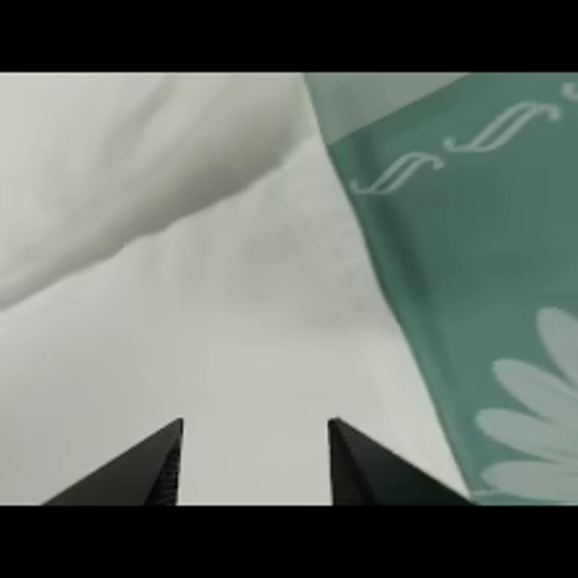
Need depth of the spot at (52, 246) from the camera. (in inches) 12.3 inches
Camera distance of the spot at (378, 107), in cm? 19.8 centimetres
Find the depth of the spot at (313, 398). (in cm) 24.9 centimetres
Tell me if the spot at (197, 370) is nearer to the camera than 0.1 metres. no
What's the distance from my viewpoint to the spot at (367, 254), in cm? 22.0 centimetres
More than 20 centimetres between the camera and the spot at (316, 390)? yes
